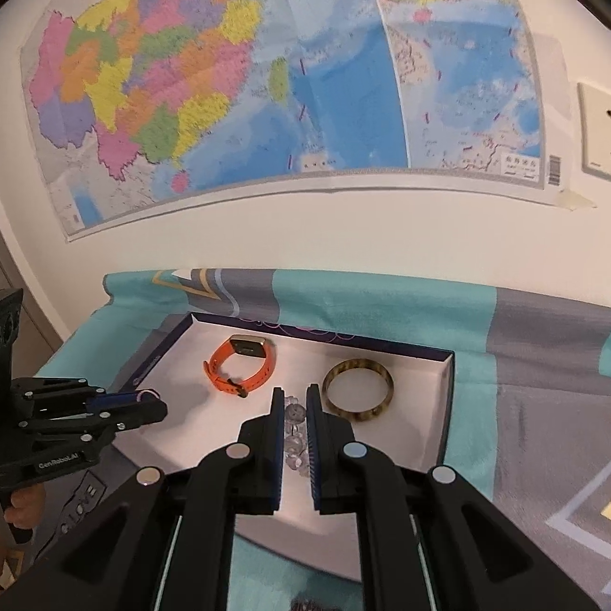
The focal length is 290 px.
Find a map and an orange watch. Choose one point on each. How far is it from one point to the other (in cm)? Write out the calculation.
Map: at (153, 102), depth ≈ 25.1 cm
Orange watch: at (255, 347), depth ≈ 28.9 cm
Difference in the image plane ≈ 33.4 cm
Depth difference = 28.9 − 25.1 = 3.8 cm
Straight-line distance = √(difference in the image plane² + depth difference²) = √(33.4² + 3.8²) = 33.6 cm
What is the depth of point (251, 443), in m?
0.084
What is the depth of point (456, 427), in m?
0.192
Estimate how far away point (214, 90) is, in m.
0.224
